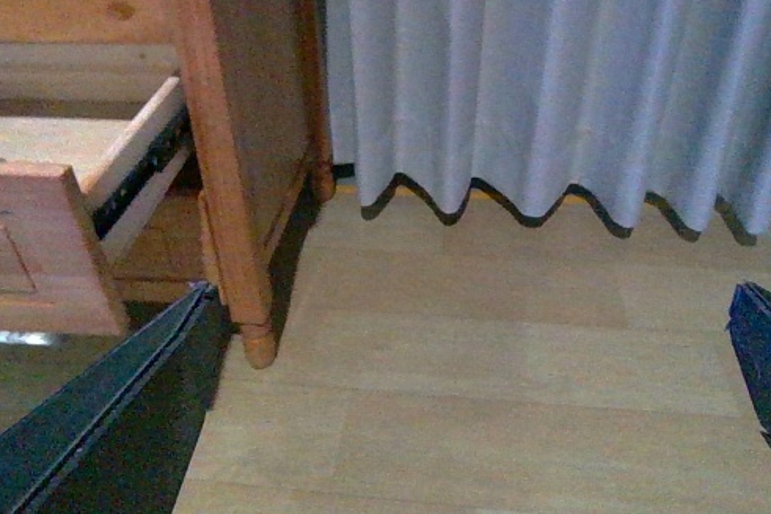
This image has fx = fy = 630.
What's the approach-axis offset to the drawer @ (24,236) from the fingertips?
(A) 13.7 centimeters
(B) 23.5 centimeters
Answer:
(B)
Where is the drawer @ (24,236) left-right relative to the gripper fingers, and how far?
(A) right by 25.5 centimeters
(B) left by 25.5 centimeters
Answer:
(B)
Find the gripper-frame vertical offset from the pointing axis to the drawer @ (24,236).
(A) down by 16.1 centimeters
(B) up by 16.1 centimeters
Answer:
(A)
